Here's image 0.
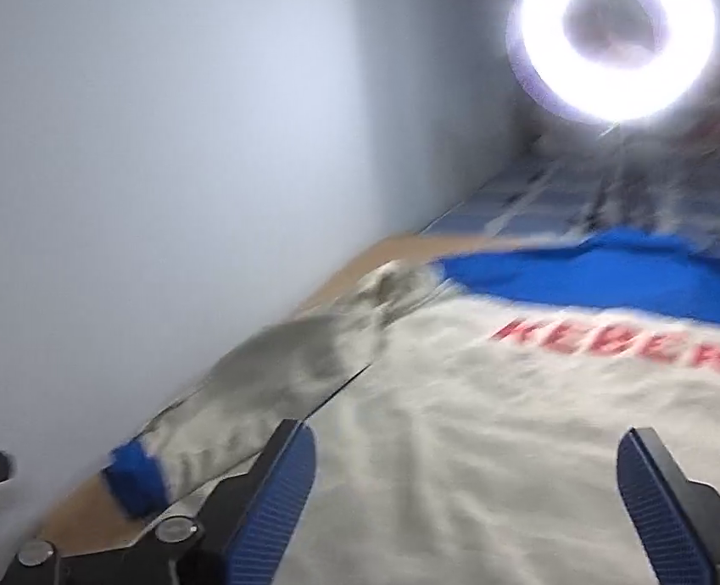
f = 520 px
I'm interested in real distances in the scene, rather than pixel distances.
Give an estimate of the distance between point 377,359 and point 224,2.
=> 50.3 centimetres
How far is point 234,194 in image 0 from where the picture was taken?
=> 68.3 centimetres
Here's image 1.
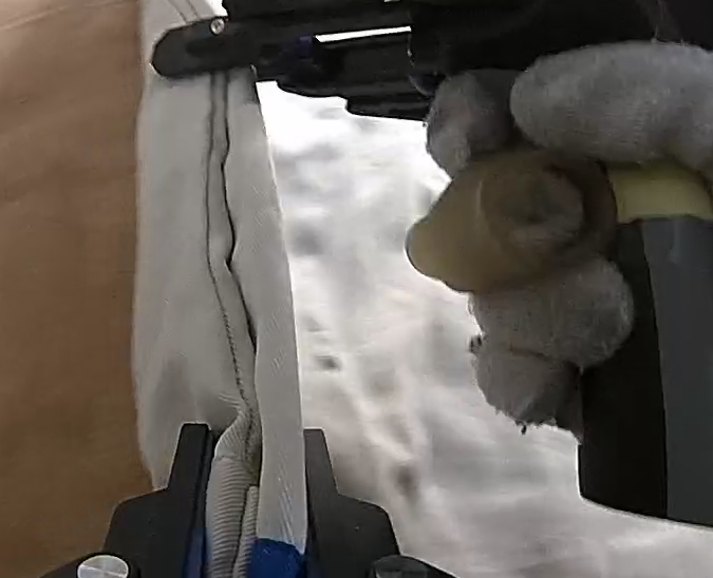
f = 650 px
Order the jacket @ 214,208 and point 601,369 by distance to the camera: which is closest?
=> Point 601,369
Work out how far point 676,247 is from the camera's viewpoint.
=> 11.0 centimetres
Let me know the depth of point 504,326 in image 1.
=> 12.3 centimetres
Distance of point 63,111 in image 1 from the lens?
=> 27.8 centimetres
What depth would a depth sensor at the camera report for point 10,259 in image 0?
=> 45.9 centimetres
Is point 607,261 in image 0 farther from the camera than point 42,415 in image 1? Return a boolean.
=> True
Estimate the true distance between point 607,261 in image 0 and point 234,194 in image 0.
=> 50.7 centimetres
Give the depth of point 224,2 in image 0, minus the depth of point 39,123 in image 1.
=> 33.7 centimetres
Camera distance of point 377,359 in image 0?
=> 55.8 centimetres
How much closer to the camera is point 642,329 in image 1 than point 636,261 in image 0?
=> 50.1 centimetres
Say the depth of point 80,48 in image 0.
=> 47.4 centimetres
